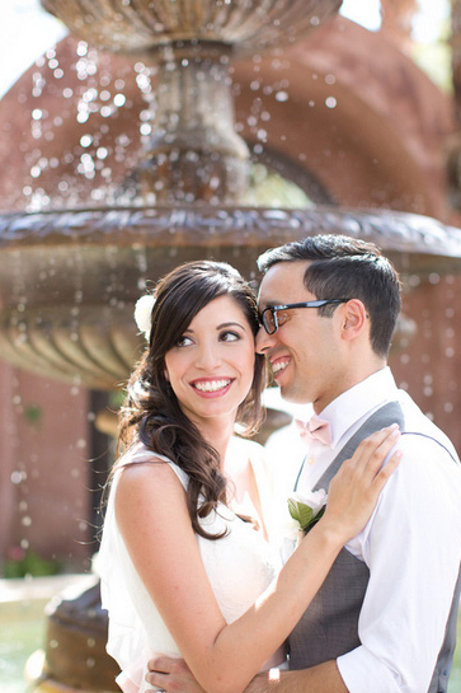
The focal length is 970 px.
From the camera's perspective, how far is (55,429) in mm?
9090

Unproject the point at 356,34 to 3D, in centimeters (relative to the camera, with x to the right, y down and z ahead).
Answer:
(123, -303, 940)

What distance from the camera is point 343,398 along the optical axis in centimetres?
210

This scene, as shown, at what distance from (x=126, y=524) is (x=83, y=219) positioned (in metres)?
1.63

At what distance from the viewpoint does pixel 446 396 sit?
9516 millimetres

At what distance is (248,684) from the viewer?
2007 millimetres

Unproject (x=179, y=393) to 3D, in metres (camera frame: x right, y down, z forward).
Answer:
(-0.12, 0.11, 2.37)

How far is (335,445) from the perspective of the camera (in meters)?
2.10

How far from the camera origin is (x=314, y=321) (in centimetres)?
214

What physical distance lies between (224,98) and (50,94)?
4642 millimetres

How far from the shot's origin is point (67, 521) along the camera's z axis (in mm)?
9093

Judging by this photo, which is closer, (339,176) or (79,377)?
(79,377)

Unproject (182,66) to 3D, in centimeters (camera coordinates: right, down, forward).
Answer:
(-23, -132, 455)

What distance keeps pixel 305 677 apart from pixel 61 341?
231 cm

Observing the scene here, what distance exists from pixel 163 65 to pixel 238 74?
16.4 ft

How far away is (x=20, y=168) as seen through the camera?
347 inches

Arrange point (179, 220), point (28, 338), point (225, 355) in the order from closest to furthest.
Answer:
point (225, 355) < point (179, 220) < point (28, 338)

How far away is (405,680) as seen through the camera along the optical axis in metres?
1.82

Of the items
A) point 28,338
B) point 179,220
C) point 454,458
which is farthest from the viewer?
point 28,338

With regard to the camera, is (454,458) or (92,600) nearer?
(454,458)

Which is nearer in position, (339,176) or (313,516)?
(313,516)

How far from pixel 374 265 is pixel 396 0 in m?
11.1

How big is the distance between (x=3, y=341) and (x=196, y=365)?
2.10 metres
